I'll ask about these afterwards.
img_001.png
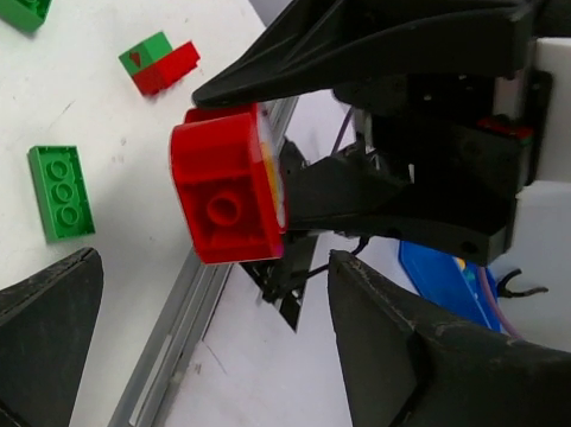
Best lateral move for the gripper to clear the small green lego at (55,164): right.
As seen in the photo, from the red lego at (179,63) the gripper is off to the right.
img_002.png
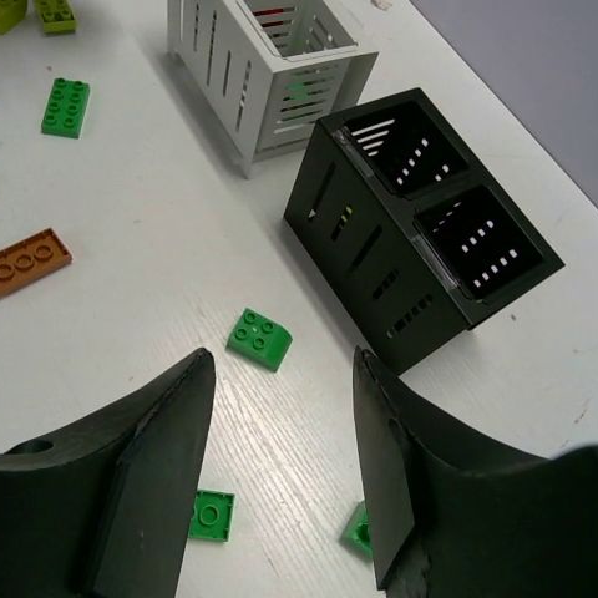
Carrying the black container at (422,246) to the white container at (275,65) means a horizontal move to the left in the frame.
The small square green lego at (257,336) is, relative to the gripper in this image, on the left.
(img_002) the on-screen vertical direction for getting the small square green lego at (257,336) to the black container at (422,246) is up
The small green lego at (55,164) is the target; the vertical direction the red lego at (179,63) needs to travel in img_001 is down.
